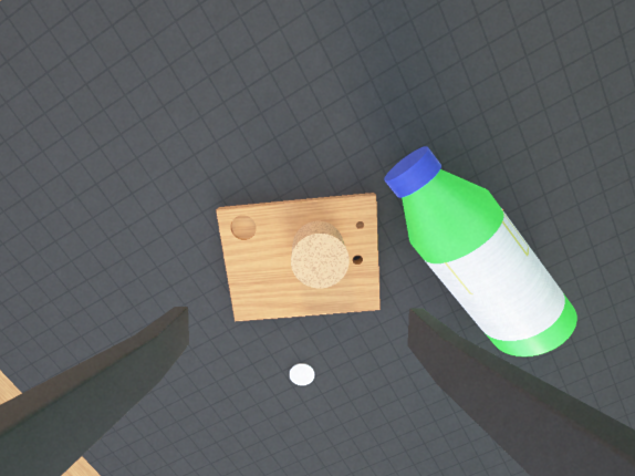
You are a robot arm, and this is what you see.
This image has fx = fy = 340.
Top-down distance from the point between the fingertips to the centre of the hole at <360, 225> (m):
0.044 meters
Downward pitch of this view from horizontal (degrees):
74°
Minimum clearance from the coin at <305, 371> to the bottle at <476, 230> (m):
0.121 meters
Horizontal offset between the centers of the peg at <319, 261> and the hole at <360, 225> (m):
0.032 meters
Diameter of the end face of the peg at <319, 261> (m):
0.035 meters
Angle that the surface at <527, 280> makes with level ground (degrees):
20°
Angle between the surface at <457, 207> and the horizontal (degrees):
28°
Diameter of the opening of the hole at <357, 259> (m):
0.007 meters
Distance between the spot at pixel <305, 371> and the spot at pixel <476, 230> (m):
0.167 meters
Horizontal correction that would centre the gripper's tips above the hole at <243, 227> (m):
0.043 meters
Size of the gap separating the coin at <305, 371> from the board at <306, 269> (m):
0.046 meters
